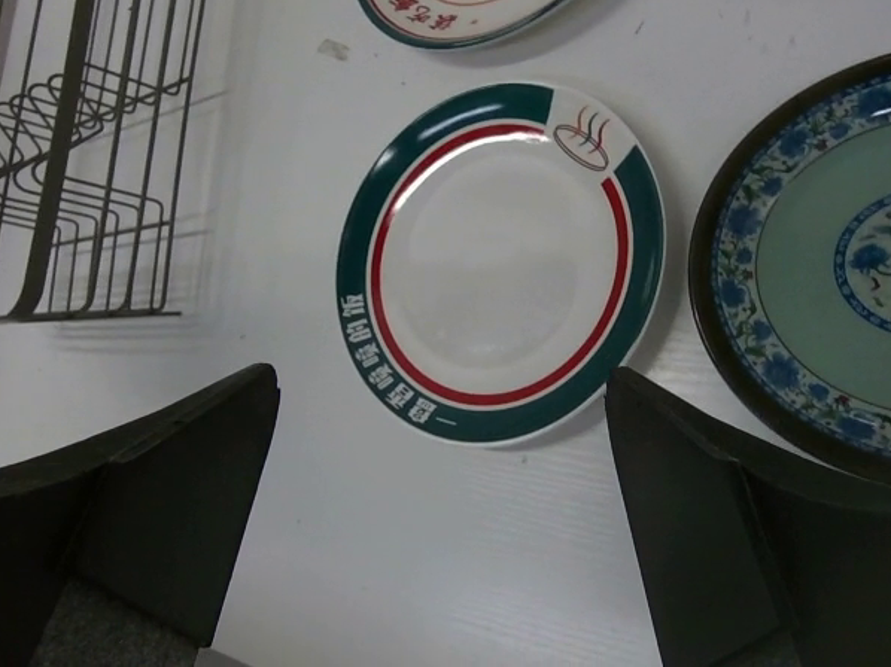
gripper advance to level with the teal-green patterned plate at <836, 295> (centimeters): 5.9
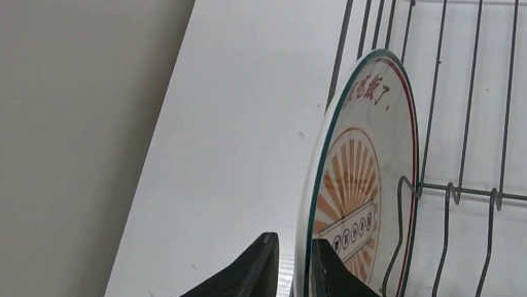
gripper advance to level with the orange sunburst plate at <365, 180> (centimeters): 7.6
